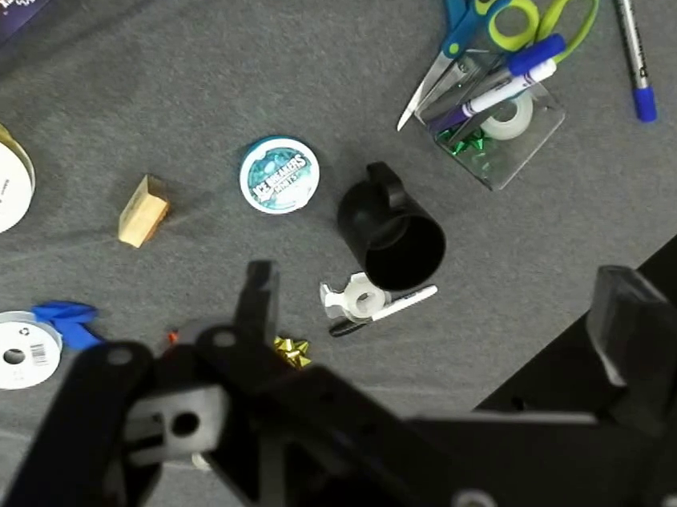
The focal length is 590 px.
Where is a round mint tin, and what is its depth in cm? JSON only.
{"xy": [280, 163], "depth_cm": 56.2}
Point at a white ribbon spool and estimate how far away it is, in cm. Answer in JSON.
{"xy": [14, 353], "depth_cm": 58.4}
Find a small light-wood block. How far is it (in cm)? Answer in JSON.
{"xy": [145, 209], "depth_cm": 51.3}
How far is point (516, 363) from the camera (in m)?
0.811
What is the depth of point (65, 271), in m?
0.571
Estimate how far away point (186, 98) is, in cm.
52.9
